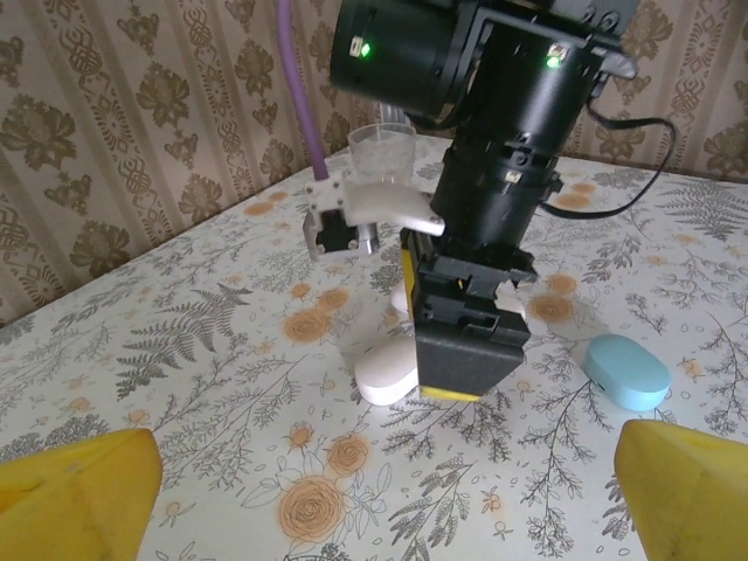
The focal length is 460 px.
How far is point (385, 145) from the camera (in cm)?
54.5
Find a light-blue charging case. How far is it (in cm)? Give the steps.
Position in the image: (629, 374)
Opposite edges: (607, 397), (644, 348)
Size in the image = √((644 - 607)² + (397 - 348)²) = 61 px
Actual size ≈ 4.4 cm
Distance from the camera = focal length · actual size / size in the image = 460 · 4.4 / 61 = 33.2 cm
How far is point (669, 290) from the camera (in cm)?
41.2
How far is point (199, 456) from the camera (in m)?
0.316
